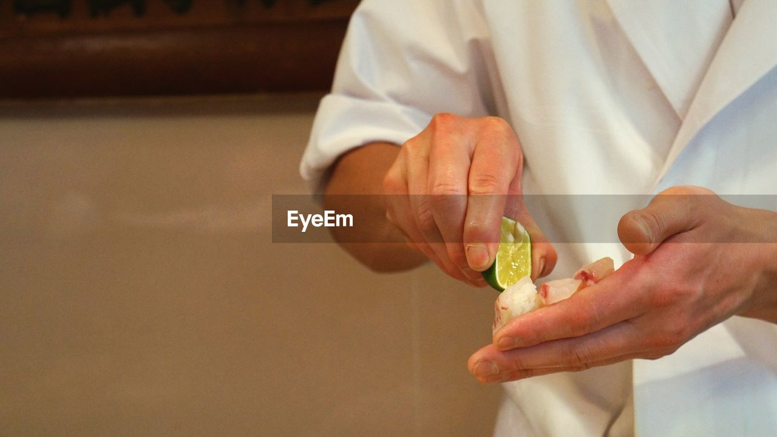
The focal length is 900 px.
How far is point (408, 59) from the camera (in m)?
0.68
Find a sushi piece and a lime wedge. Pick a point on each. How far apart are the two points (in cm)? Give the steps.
Sushi piece: pixel (546, 292), depth ≈ 47.9 cm
Lime wedge: pixel (510, 257), depth ≈ 52.5 cm
Gap across the image ≈ 2.1 cm
Depth gap = 52.5 − 47.9 = 4.6 cm
Distance = √(gap across the image² + depth gap²) = √(2.1² + 4.6²) = 5.1 cm
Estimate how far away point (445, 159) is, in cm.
49.4
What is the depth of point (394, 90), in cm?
69.2
